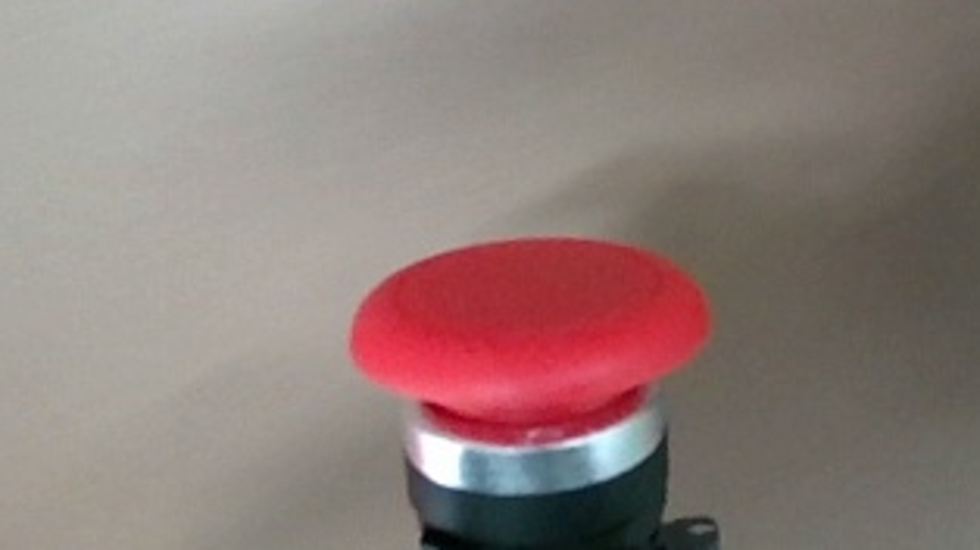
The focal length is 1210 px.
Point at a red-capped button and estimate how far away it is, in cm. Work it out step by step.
Location: (529, 332)
Endpoints: (351, 335), (706, 335)
Apparent size = 706 - 351 = 355 px
Physical size ≈ 4.0 cm
Depth = focal length × physical size / apparent size = 1210 × 4.0 / 355 = 13.6 cm
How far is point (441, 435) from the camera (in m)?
0.127
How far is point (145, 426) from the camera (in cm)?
21.6
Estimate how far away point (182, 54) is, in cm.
20.0
